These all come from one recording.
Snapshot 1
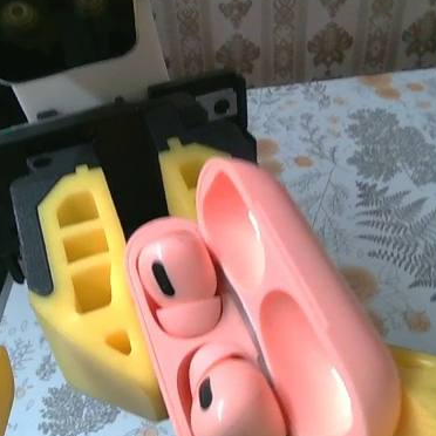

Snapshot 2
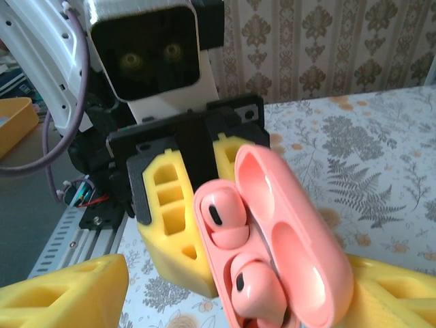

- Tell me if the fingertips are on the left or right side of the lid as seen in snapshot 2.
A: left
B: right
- A
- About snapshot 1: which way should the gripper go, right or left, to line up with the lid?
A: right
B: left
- A
